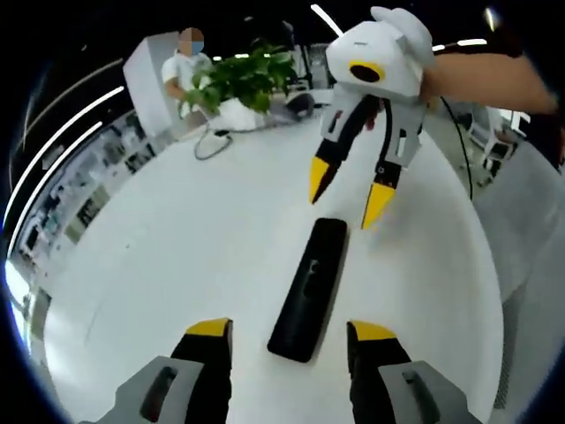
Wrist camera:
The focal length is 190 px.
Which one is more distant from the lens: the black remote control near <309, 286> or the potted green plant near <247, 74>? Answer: Probably the potted green plant.
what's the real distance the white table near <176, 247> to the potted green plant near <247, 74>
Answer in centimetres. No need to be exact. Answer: I'd say 45 cm.
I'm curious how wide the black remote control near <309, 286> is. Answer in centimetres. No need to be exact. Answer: 4 cm
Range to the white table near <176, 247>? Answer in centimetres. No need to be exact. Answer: It's 26 cm away.
